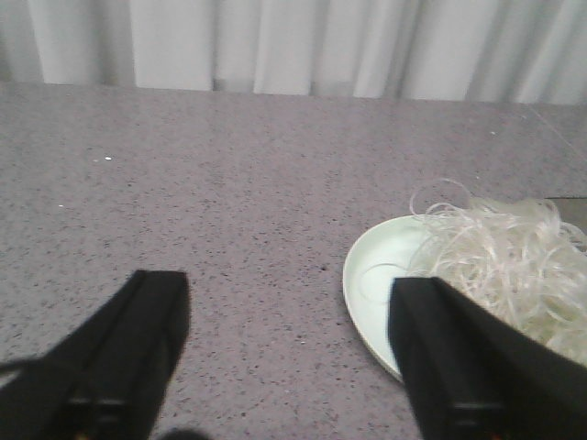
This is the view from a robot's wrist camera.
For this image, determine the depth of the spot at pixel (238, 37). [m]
0.613 m.

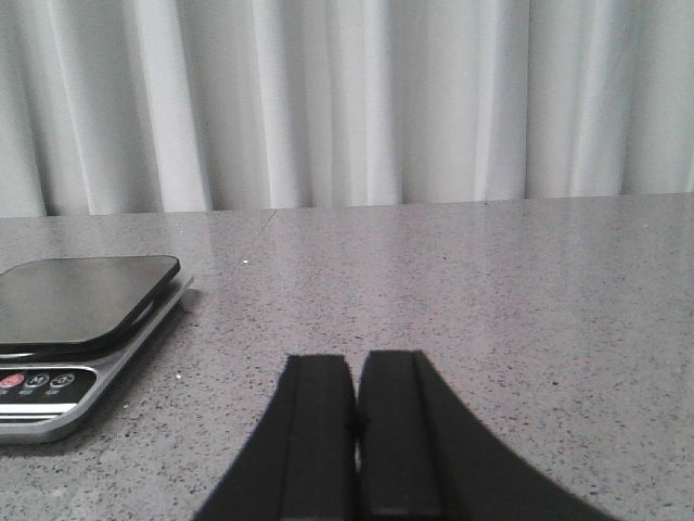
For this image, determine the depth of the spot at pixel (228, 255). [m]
0.549 m.

